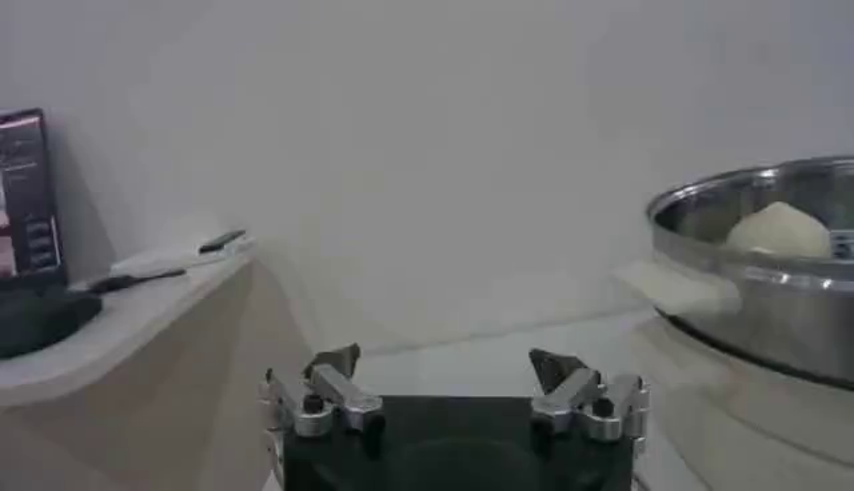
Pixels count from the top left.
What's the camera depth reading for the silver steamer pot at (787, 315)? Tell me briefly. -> Measured from the camera, the silver steamer pot at (787, 315) is 253 mm away.
